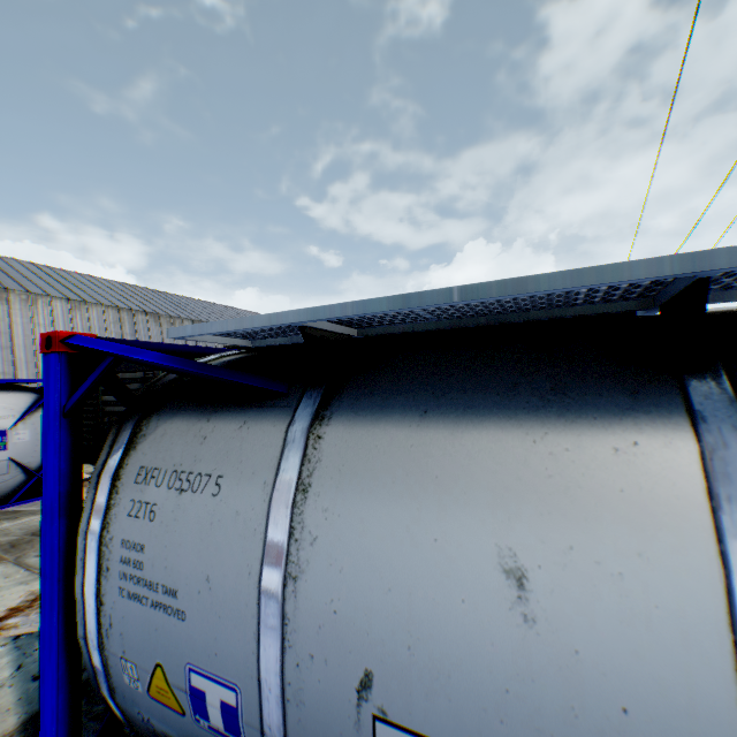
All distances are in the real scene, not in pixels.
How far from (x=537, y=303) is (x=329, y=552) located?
1341mm

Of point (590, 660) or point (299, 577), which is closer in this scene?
point (590, 660)

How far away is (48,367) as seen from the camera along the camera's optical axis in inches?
91.7

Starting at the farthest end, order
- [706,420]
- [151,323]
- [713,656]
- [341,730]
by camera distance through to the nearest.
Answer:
[151,323]
[341,730]
[706,420]
[713,656]

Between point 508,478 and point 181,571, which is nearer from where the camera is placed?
point 508,478

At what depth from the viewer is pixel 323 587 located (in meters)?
1.43

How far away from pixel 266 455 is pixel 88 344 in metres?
1.44

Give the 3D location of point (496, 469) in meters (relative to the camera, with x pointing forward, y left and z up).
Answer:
(1.29, -0.45, -0.35)

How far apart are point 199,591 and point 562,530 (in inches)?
62.6

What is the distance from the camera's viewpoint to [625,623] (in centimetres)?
101

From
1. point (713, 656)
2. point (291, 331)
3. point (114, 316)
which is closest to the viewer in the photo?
point (713, 656)

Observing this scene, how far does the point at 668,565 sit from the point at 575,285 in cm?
83

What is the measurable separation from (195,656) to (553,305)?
7.54 feet

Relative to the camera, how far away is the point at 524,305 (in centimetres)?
163

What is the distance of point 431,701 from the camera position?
1.20 metres

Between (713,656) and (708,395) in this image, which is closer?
(713,656)

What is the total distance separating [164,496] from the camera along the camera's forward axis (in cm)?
194

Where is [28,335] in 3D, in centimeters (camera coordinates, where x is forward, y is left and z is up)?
(3077, 2841, 274)

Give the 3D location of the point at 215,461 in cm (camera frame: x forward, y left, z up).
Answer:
(188, 78, -47)

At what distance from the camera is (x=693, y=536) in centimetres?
100

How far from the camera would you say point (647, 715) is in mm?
956

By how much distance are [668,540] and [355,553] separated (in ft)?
3.24

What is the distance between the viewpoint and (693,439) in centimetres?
109
